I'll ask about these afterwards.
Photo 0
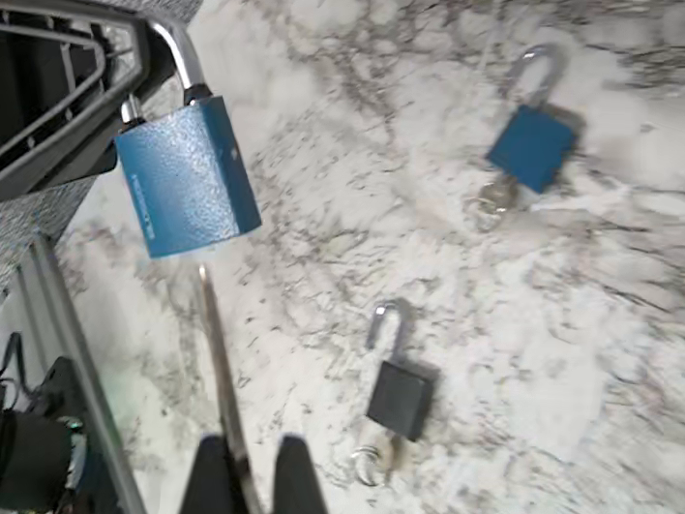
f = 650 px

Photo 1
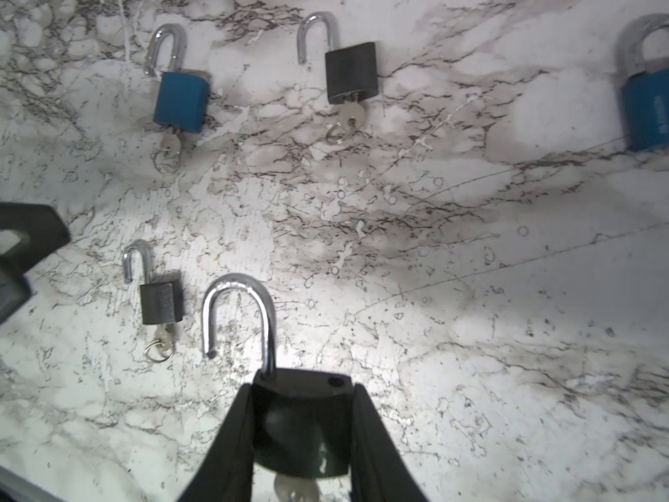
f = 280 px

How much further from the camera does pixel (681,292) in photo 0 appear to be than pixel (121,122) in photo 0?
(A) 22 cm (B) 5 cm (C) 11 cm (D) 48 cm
(C) 11 cm
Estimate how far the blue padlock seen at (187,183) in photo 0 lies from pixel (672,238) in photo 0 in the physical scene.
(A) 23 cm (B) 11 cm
(A) 23 cm
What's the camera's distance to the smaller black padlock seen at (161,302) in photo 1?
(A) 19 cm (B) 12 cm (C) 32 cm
(A) 19 cm
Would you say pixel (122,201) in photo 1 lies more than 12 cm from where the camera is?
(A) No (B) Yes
(B) Yes
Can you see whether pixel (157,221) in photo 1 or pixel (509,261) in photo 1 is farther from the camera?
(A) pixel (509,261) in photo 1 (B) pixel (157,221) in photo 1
(B) pixel (157,221) in photo 1
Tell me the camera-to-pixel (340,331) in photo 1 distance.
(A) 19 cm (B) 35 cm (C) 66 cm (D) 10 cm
(A) 19 cm
